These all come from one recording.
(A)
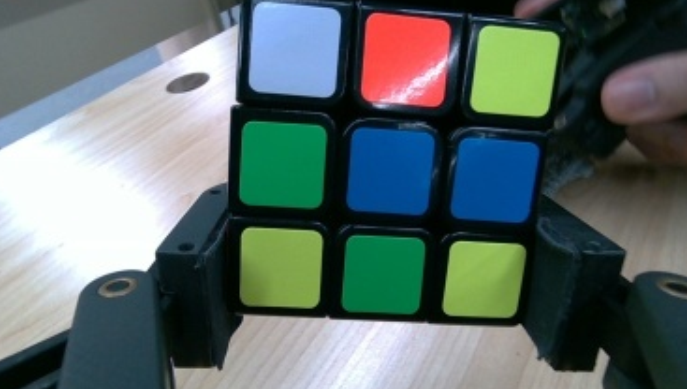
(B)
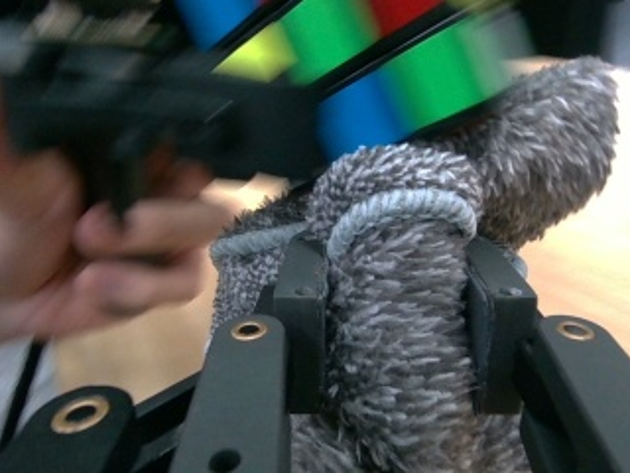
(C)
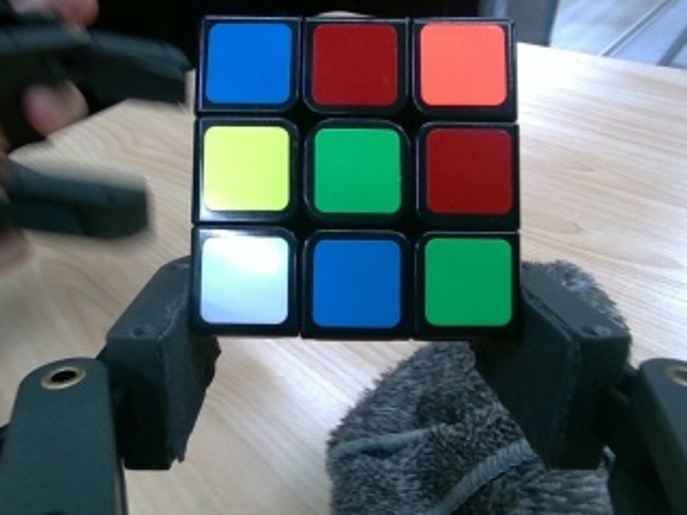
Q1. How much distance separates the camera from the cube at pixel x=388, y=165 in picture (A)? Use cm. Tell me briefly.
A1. Around 8.2 centimetres.

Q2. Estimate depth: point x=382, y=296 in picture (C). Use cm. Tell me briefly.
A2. I'd say 8.2 centimetres.

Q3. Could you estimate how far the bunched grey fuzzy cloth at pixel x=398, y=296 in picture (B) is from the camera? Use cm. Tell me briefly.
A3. Around 7.6 centimetres.

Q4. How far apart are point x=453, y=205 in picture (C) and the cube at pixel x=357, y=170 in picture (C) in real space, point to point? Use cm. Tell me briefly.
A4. That's roughly 1.8 centimetres.

